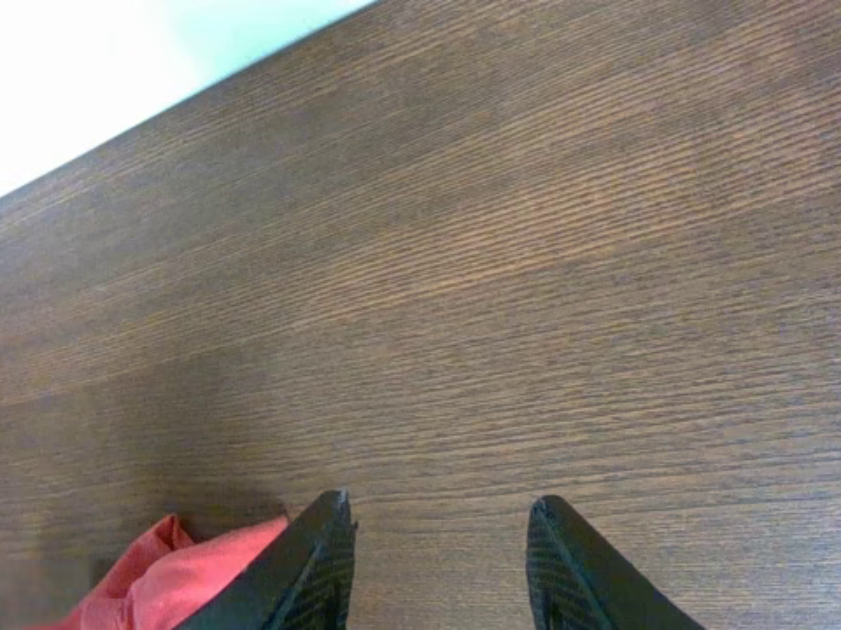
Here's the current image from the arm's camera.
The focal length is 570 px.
How far does the red fabric at 169,574 sit to either side of the jaws?
A) 5.3 inches right
B) 5.3 inches left
Answer: B)
What's the remaining forward stroke to the red fabric at 169,574?
A) 5.1 inches
B) 3.2 inches
Answer: A)
Up-down offset from the TCP line to the red fabric at 169,574, per the wrist camera?
A) 6.5 inches down
B) 6.5 inches up
Answer: A)
